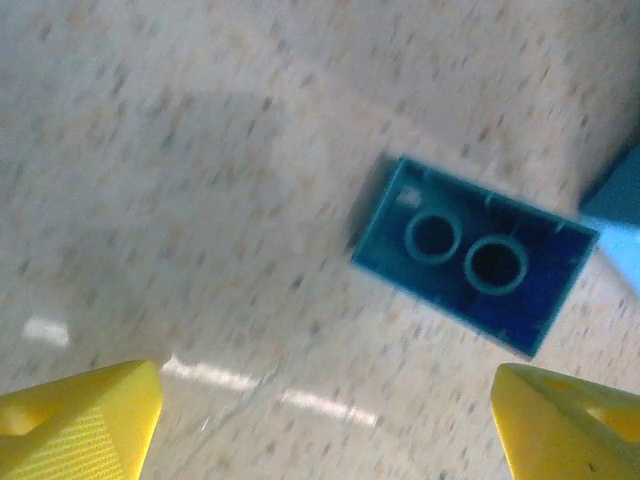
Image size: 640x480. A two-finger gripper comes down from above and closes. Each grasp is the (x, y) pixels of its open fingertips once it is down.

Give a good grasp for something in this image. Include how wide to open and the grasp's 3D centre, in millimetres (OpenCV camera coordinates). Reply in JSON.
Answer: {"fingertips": [[399, 333], [493, 148]], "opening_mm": 57, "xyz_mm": [35, 1, 108]}

